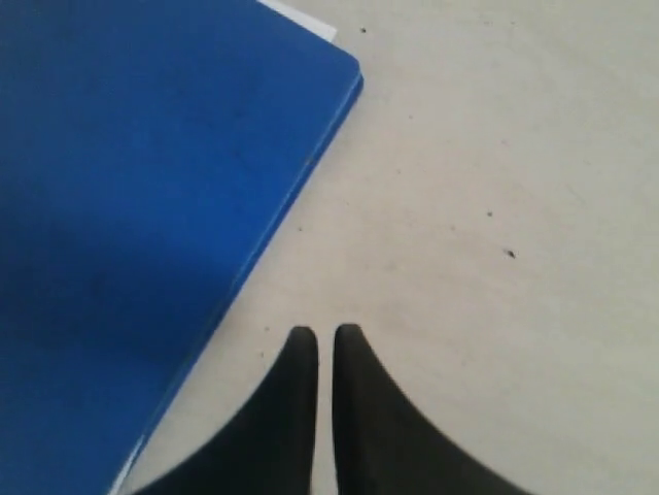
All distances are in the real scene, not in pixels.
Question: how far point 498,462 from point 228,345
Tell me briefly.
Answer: Estimated: 0.081 m.

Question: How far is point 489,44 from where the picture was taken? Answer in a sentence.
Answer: I'd estimate 0.150 m.

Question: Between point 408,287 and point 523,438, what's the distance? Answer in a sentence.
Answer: The distance is about 0.050 m.

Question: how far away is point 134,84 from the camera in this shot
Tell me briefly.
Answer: Around 0.145 m.

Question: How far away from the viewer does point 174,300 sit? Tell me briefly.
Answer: Maybe 0.136 m.

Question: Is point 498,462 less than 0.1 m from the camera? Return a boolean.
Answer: False

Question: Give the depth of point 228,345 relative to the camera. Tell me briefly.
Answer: Roughly 0.149 m from the viewpoint.

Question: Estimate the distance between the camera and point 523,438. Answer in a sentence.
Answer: It's roughly 0.137 m from the lens.

